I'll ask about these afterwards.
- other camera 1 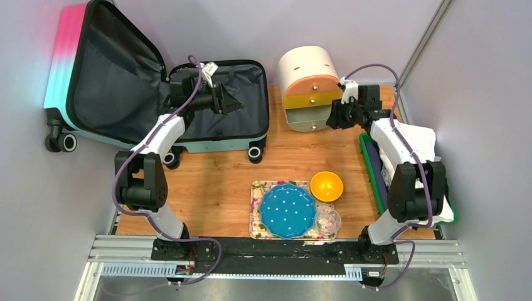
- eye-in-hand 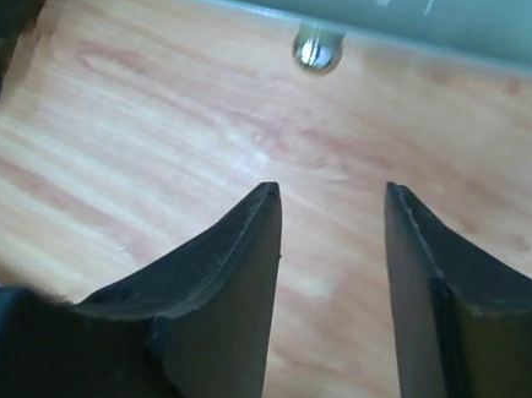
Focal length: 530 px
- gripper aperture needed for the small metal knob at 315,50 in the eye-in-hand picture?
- Around 2.1 cm
